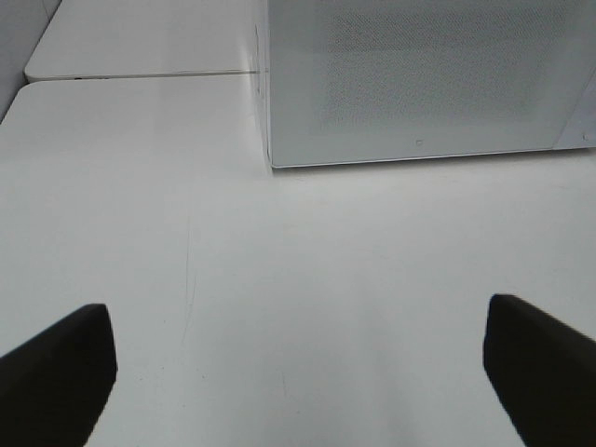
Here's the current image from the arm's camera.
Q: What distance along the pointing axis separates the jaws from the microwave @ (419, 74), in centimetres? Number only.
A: 34.6
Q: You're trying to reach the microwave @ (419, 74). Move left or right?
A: right
